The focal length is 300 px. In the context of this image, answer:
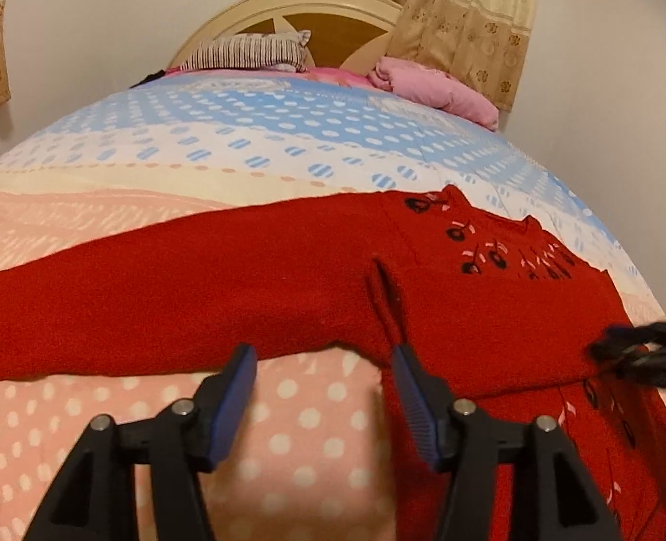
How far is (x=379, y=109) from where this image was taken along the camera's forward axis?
0.717 metres

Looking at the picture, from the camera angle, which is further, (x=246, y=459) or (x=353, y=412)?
(x=353, y=412)

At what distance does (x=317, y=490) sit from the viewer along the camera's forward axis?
4.00 inches

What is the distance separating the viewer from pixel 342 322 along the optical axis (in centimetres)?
16.1

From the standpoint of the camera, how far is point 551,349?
0.581 feet

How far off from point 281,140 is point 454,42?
4.984 feet

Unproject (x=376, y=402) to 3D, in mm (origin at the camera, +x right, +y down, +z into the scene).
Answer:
(23, 67, 139)

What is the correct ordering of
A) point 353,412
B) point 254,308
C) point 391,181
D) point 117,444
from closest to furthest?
point 117,444
point 353,412
point 254,308
point 391,181

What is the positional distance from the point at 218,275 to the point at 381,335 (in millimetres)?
105

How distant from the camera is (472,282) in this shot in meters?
0.218

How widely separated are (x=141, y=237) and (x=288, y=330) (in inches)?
5.43

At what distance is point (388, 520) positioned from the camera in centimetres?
9.4

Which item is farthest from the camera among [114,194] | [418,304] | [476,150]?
[476,150]

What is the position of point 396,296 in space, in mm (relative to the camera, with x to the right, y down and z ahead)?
(40, 16, 181)

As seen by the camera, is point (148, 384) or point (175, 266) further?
point (175, 266)

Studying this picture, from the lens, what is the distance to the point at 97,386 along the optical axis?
0.107 meters

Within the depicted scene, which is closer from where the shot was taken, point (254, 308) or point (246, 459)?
point (246, 459)

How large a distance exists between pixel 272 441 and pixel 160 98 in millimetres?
820

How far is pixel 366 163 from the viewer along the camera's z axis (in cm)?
35.9

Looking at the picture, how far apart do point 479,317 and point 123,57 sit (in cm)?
225.2

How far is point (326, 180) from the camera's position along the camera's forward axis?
1.010 feet

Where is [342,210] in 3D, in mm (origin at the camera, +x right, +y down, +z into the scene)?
(9, -54, 260)

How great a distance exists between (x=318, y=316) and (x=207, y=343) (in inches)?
2.44
